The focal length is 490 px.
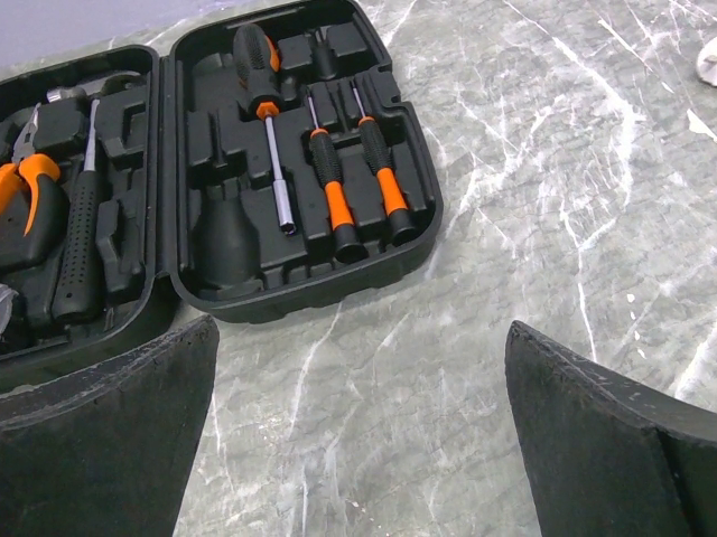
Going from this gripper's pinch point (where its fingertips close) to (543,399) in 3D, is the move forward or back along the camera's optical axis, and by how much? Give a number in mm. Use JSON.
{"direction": "back", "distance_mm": 39}

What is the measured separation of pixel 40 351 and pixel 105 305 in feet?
0.14

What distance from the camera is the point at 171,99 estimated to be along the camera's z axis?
329mm

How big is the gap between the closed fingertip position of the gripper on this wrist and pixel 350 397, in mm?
92

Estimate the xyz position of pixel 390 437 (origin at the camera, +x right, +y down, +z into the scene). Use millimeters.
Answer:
(15, 76, 216)

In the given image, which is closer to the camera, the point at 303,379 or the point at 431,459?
the point at 431,459

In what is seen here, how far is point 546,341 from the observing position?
0.388 feet

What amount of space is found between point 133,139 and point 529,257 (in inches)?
10.51

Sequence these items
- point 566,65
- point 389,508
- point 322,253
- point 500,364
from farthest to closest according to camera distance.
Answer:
point 566,65 > point 322,253 > point 500,364 > point 389,508

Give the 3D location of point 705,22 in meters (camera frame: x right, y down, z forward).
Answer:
(0.251, -0.178, 0.336)

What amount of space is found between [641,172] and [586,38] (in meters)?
0.14

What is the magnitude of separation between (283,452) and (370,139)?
0.578 ft

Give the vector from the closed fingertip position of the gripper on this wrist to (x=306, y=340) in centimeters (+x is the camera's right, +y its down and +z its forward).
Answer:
(-2.7, 1.9, 10.1)

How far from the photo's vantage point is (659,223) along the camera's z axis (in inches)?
9.96

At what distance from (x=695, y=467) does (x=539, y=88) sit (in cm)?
31.7

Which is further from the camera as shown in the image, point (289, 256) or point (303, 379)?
point (289, 256)

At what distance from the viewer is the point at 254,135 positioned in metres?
0.30

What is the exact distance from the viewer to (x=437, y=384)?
226 mm

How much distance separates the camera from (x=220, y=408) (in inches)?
9.36

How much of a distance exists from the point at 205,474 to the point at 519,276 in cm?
18.0

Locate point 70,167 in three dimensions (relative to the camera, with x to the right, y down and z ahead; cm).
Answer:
(-19.4, -6.8, 33.4)

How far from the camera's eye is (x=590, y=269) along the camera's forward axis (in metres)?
0.24

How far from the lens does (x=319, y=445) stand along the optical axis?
0.723 ft

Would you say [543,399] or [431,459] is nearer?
[543,399]

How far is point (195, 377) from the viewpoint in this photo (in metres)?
0.13

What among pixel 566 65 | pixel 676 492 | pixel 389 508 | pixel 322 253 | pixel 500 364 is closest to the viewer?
pixel 676 492

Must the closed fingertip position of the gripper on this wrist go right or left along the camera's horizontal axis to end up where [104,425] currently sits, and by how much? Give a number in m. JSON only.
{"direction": "left", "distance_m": 0.047}
